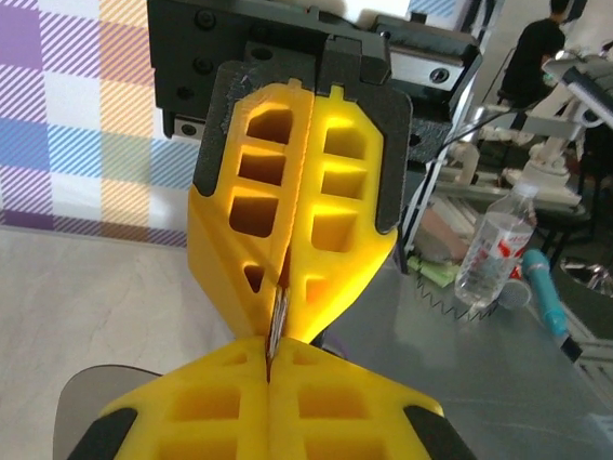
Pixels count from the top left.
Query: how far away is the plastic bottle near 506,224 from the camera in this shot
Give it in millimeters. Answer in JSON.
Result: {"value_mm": 652}
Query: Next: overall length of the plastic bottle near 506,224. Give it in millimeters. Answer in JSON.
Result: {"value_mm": 225}
